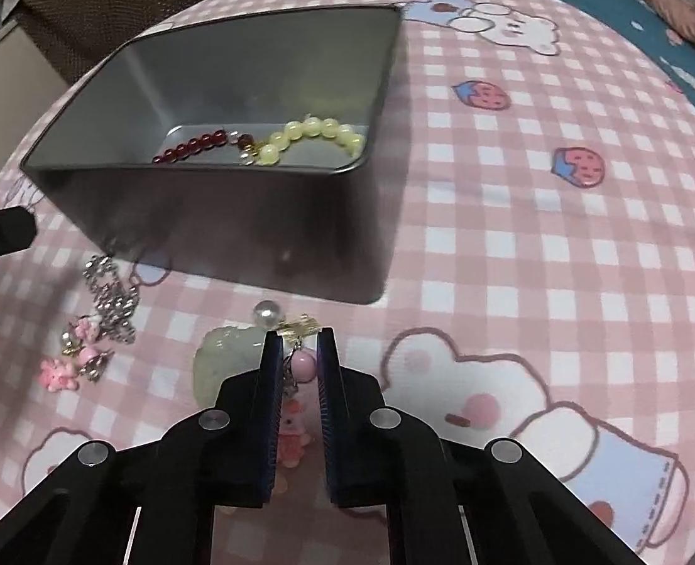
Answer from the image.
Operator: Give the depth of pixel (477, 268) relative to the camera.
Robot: Approx. 14.2 centimetres
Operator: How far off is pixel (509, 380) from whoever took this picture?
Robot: Approx. 12.2 centimetres
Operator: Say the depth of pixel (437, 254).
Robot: Approx. 14.8 centimetres
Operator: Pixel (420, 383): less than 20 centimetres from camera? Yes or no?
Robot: Yes
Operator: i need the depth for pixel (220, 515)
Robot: Approx. 11.0 centimetres
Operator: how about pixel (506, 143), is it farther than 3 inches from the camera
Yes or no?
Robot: Yes
